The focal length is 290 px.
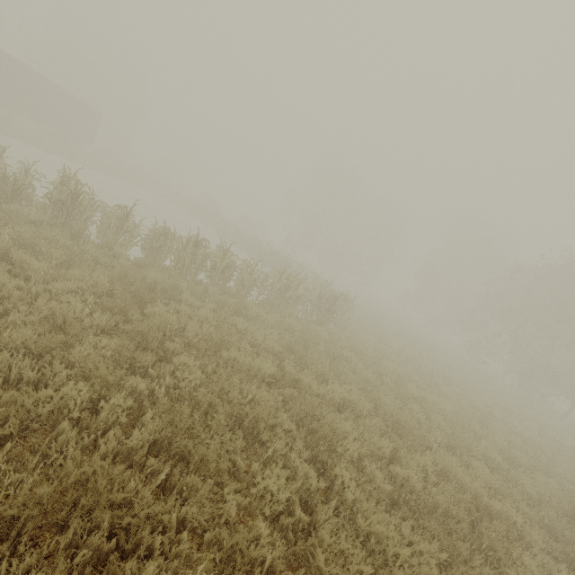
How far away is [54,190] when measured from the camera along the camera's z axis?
8414 mm

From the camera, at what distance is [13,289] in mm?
4949

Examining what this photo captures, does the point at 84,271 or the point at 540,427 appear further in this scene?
the point at 540,427

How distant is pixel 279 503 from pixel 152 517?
1.63 metres

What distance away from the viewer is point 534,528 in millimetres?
5641

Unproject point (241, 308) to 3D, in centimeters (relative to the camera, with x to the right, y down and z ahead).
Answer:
(-144, 66, 896)

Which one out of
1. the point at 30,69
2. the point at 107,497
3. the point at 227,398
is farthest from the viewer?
the point at 30,69

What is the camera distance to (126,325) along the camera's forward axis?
4941mm

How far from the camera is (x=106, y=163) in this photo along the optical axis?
2995 cm

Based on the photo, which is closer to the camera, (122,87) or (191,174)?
(122,87)

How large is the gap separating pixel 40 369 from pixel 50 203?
706 cm

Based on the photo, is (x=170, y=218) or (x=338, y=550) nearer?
(x=338, y=550)

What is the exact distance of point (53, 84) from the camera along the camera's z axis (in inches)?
1004

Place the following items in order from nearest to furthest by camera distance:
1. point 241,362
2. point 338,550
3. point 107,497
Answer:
point 107,497, point 338,550, point 241,362

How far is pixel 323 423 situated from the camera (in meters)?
4.97
